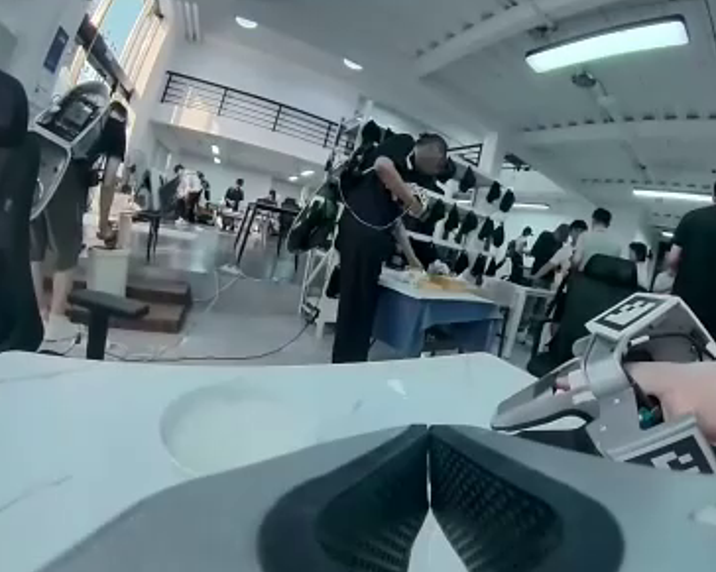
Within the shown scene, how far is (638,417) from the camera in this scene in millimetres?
120

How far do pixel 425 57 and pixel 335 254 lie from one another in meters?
2.235

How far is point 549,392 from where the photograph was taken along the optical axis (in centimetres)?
20.6

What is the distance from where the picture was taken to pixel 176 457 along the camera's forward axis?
14.4cm

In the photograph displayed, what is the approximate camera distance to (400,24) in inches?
86.57

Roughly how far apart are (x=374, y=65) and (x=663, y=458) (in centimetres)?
346.4

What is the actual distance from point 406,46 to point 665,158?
11.534 feet

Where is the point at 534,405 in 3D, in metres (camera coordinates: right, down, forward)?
(0.145, 0.104, 0.213)

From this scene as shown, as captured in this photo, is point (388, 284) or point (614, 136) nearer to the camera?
point (388, 284)

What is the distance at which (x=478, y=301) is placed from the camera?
1.671 metres

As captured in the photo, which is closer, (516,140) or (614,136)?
(614,136)

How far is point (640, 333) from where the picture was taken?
159mm

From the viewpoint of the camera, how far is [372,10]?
6.886 ft

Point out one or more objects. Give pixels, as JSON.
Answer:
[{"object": "small plate", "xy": [231, 425]}]

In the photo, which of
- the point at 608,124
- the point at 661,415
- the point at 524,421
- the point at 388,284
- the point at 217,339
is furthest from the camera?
the point at 608,124

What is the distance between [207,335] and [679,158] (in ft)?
17.557

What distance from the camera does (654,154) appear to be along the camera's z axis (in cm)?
242.4

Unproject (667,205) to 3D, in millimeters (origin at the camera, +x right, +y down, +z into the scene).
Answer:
(4827, -1316, 3060)
